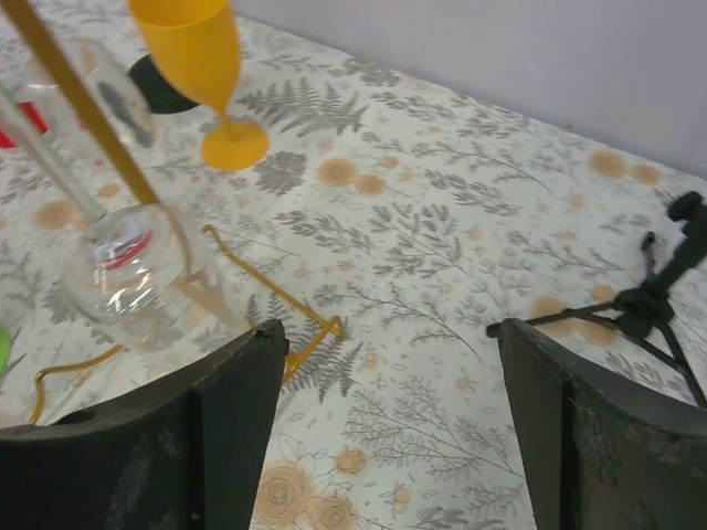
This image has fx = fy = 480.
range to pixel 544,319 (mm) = 375
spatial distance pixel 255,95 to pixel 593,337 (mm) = 462
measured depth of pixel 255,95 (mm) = 588
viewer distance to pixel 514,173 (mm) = 496
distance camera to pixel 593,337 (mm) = 394
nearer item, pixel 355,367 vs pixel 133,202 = pixel 355,367
